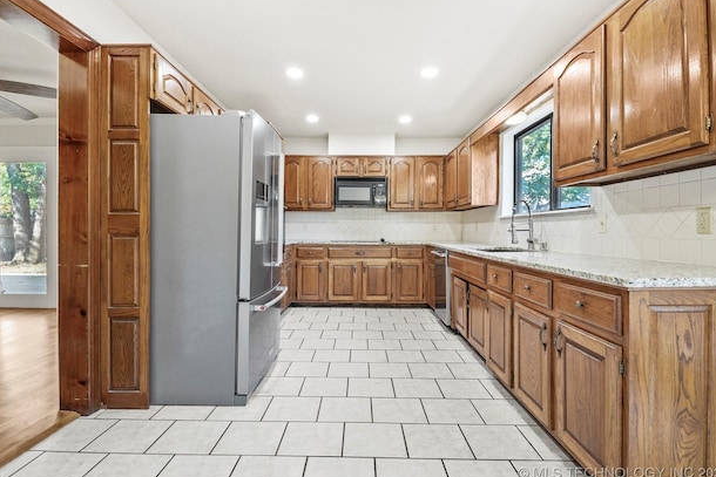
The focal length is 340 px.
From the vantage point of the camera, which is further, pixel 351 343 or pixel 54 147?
pixel 54 147

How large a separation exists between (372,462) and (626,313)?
1.22 metres

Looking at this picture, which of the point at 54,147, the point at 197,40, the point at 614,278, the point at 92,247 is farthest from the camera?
the point at 54,147

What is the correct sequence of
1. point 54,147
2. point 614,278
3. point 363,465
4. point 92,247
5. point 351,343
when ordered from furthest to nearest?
point 54,147 → point 351,343 → point 92,247 → point 363,465 → point 614,278

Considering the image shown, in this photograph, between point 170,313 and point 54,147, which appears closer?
point 170,313

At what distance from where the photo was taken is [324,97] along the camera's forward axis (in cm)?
385

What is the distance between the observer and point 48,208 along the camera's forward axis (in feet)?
15.4

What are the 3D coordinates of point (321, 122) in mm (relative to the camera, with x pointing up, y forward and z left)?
(1591, 4703, 506)

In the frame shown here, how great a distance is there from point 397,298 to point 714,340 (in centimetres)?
374

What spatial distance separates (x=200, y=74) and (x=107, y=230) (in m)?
2.01

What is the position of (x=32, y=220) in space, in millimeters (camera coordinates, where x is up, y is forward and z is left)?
(247, 4784, 4541)

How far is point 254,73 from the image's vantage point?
3.28m

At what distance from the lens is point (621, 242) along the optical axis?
6.94ft

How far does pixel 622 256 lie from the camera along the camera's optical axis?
6.90 feet

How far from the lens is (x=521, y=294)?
6.59ft

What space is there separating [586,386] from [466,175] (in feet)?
10.4

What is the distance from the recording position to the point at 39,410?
78.9 inches

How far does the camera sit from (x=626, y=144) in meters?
1.61

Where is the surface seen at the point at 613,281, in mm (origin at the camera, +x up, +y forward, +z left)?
(-156, 1247, -921)

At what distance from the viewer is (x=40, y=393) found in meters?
2.22

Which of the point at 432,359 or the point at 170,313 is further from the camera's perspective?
the point at 432,359

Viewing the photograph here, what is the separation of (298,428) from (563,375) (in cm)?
136

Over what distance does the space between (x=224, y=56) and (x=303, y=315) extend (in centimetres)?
294
